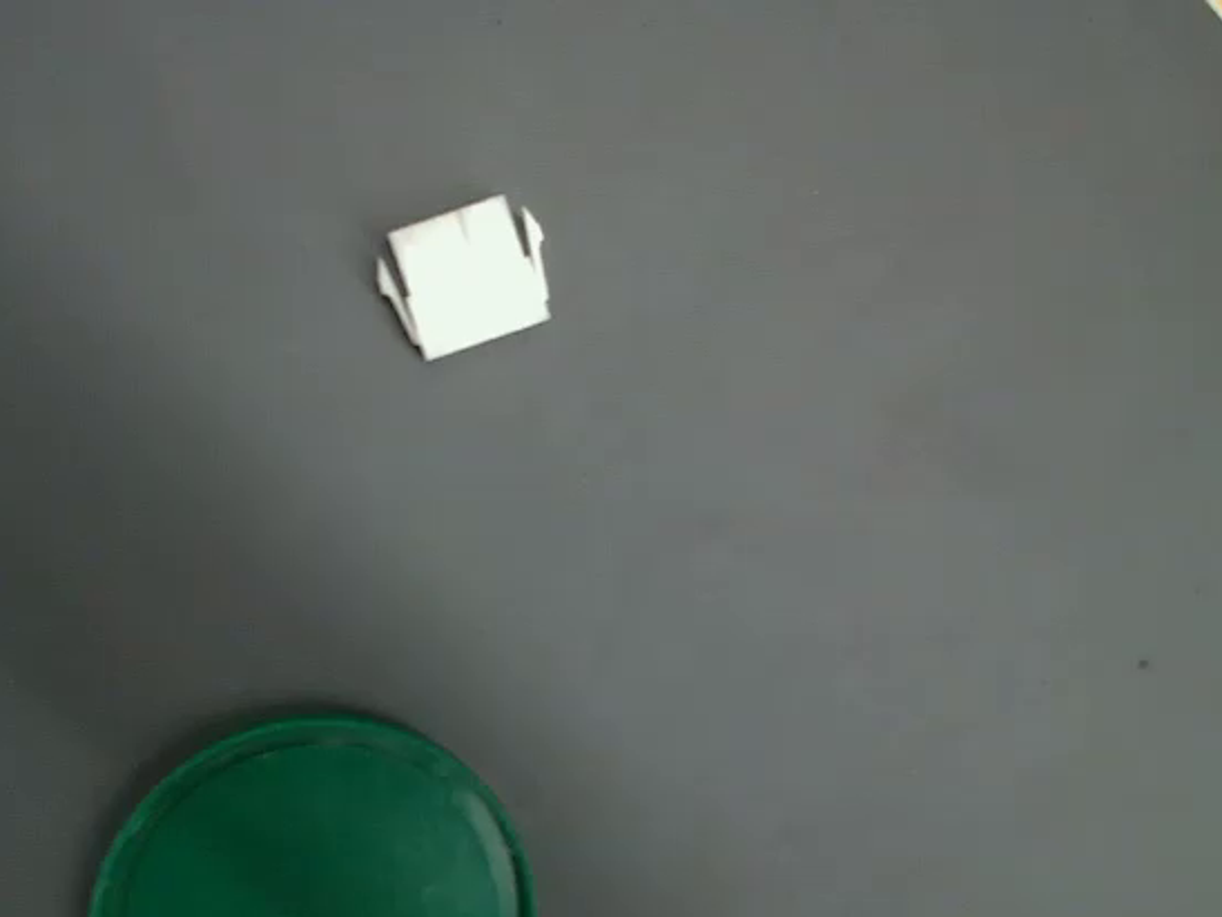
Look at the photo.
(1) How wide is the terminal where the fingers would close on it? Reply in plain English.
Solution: I'd put it at 3.1 cm.
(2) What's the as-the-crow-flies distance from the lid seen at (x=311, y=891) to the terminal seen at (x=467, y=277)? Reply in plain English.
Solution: Best guess: 12.6 cm.
